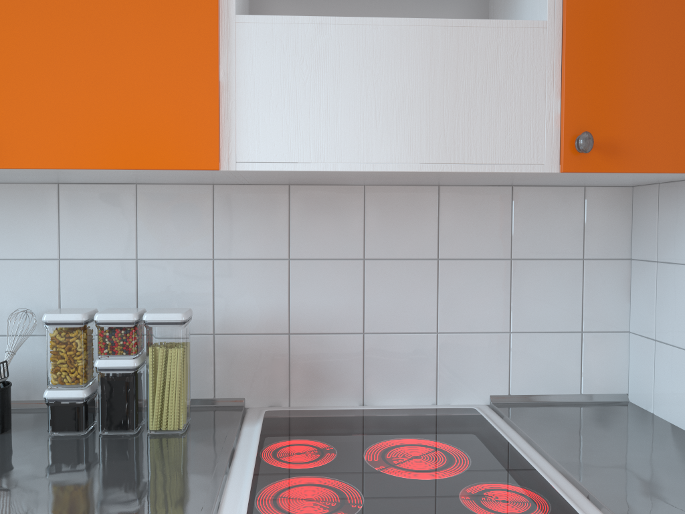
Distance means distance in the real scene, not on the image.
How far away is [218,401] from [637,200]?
1.16 meters

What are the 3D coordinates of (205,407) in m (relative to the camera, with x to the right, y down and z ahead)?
(-0.29, 0.39, 1.46)

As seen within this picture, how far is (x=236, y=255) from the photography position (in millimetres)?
1466

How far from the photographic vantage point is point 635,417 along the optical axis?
1.39m

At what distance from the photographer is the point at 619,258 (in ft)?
4.96

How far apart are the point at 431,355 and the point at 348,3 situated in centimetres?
90

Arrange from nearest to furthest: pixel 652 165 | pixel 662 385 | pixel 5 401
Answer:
pixel 652 165
pixel 5 401
pixel 662 385

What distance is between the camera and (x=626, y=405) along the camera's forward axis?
148cm

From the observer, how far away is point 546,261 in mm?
1502

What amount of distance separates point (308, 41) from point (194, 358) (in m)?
0.81

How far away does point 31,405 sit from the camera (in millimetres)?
1449

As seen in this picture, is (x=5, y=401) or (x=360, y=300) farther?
(x=360, y=300)

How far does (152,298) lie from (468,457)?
82 centimetres

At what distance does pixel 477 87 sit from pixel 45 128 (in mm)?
809

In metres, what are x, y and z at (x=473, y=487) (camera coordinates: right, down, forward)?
(0.25, 0.41, 1.01)

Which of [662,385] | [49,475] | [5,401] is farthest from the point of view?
[662,385]

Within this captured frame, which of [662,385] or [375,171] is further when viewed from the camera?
[662,385]

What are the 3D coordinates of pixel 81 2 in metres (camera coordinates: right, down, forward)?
(-0.44, -0.45, 1.08)

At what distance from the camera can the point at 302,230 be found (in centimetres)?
147

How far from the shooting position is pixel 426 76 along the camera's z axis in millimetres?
1124

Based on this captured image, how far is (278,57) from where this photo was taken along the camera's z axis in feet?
3.64

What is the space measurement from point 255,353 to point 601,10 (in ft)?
3.46

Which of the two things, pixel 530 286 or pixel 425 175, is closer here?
pixel 425 175
